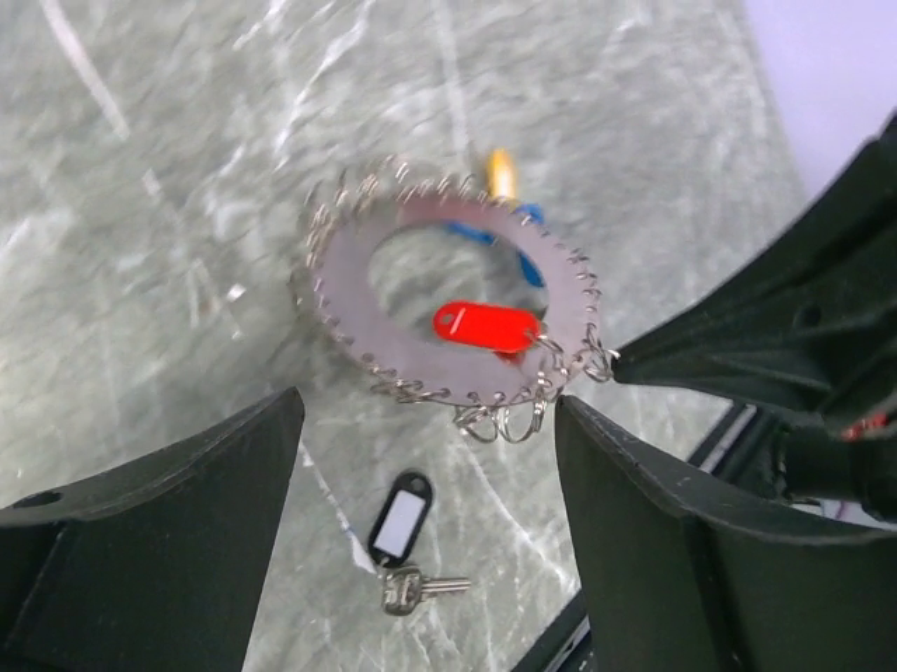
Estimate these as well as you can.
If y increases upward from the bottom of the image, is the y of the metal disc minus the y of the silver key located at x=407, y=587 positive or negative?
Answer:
positive
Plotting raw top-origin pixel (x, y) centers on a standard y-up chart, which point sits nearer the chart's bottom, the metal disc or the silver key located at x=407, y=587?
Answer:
the metal disc
